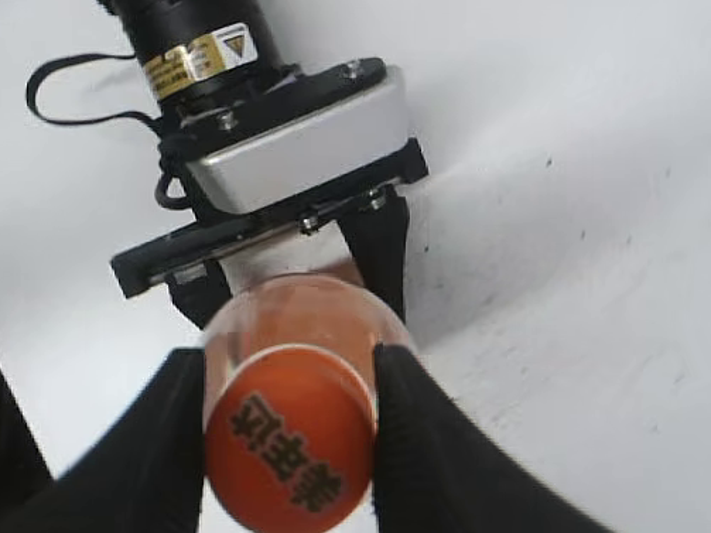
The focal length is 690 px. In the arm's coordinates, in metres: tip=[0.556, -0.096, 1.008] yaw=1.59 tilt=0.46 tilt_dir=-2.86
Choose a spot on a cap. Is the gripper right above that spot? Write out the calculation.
Cap: at (289, 460)
Where the gripper would land: (292, 406)
Error right in the image ~ 0.001 m
Error up in the image ~ -0.005 m
Image right, in the arm's axes = (cos(yaw), sin(yaw)) = (cos(1.59), sin(1.59)) = (-0.019, 1.000)
Image up, in the arm's axes = (-sin(yaw), cos(yaw)) = (-1.000, -0.019)
Move = error right * image right + error up * image up = 0.001 * (-0.019, 1.000) + (-0.005) * (-1.000, -0.019) = (0.005, 0.001) m
Goal = tip + move = (0.556, -0.096) + (0.005, 0.001) = (0.561, -0.095) m
Length of the move = sqrt(0.005**2 + 0.001**2) = 0.005 m
Lined up (within 0.02 m)? 0.005 < 0.02, so yes
